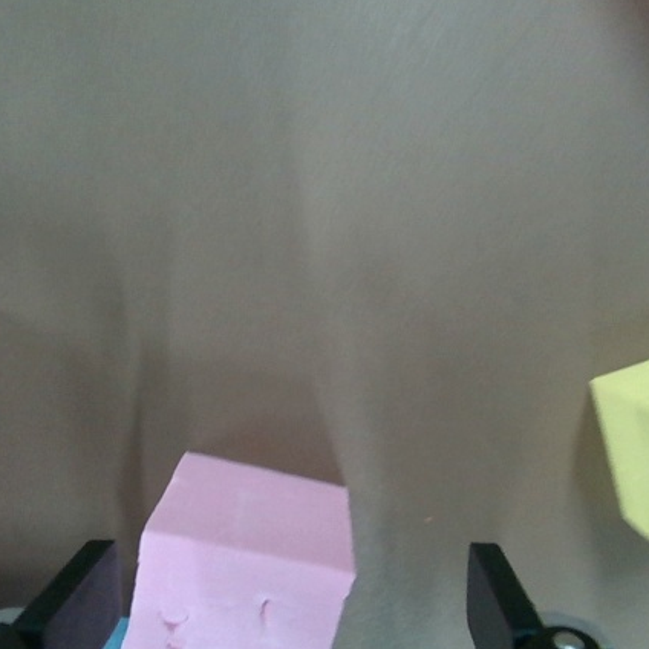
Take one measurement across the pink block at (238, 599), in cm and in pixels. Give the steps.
Real span: about 5.7 cm
Edges: (136, 580), (339, 619)
Span in the image = sqrt((339 - 136)^2 + (619 - 580)^2) = 207 px
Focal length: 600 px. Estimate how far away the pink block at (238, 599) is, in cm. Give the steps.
Distance = focal length * real span / span in the image = 600 * 5.7 / 207 = 16.5 cm
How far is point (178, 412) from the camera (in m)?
0.215
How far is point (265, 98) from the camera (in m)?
0.197
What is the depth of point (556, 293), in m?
0.213
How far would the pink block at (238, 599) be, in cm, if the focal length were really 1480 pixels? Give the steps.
Distance = focal length * real span / span in the image = 1480 * 5.7 / 207 = 40.8 cm
